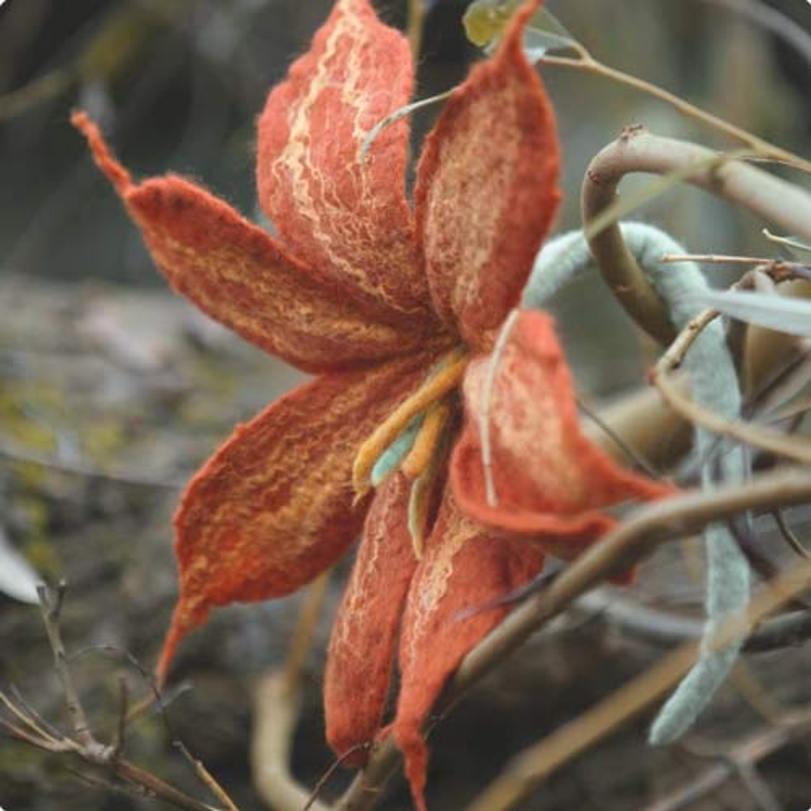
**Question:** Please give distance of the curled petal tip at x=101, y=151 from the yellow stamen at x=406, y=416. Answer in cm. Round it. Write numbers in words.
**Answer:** fourteen centimetres

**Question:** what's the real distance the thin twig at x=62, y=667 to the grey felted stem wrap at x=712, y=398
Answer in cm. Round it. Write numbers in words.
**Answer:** twenty-three centimetres

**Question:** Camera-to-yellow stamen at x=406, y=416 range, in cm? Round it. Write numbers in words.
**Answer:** fifty-nine centimetres

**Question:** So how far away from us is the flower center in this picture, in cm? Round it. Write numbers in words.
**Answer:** sixty centimetres

